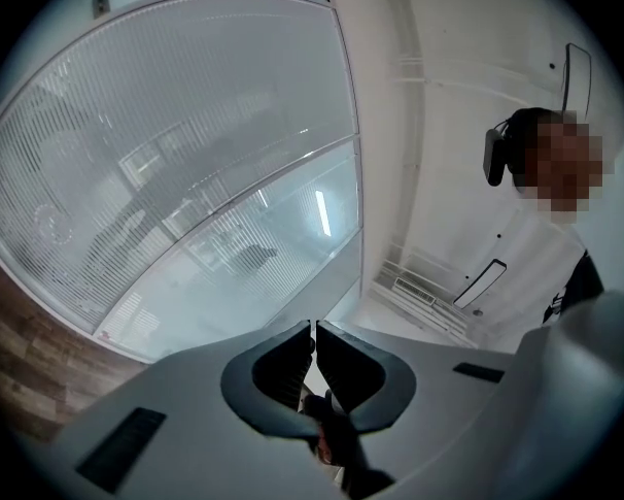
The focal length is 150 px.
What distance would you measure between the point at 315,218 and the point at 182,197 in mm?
808

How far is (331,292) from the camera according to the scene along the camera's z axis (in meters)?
1.869

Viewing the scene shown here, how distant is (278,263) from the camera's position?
1041 millimetres

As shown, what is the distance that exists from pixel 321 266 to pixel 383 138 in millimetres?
1365

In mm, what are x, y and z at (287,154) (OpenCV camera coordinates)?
(-127, -502, 731)

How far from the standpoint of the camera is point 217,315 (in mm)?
864

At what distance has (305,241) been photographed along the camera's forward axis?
3.718 ft

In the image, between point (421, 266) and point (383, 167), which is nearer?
point (383, 167)

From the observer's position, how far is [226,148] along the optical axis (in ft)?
1.737

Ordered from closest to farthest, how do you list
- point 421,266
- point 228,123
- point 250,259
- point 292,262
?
point 228,123
point 250,259
point 292,262
point 421,266

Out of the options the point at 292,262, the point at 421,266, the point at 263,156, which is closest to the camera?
the point at 263,156

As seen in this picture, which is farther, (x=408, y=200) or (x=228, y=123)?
(x=408, y=200)

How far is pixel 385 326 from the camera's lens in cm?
294.6

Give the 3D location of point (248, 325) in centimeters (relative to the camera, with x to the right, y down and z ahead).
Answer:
(-49.5, 59.1, 110.3)

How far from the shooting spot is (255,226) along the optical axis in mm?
798

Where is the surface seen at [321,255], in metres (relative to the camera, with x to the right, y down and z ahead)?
(0.086, 0.046, 1.361)

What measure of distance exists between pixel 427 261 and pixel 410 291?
64.0cm

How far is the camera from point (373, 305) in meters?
3.275

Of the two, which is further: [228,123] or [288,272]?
[288,272]

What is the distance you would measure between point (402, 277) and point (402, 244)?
0.644 m

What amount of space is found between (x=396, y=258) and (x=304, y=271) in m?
2.378

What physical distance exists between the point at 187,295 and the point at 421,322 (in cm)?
384.2

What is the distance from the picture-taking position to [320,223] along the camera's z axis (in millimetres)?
1162
